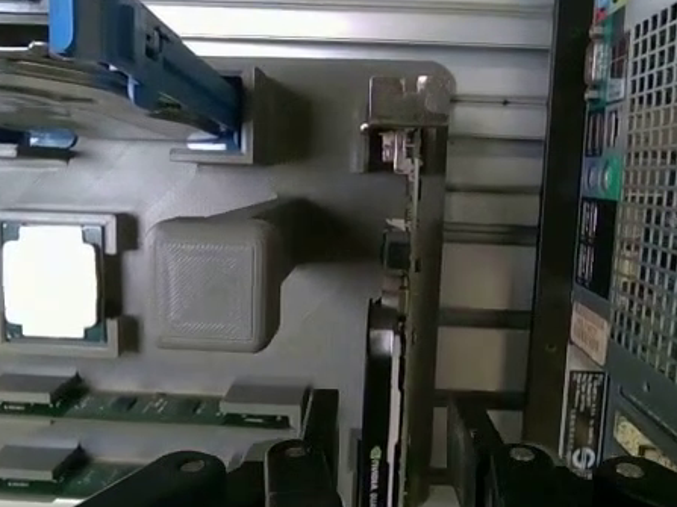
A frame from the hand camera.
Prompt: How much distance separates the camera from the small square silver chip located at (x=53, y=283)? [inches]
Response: It's roughly 10.4 inches from the lens.

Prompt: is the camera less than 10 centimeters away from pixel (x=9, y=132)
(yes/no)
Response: No

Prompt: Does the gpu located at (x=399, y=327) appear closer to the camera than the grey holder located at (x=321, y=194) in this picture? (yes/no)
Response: Yes

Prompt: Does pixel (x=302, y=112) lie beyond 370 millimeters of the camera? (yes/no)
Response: No

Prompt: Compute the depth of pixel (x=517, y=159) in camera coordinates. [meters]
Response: Pixel (x=517, y=159) sits about 0.268 meters away.

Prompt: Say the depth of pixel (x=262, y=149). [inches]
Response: That's 9.5 inches.

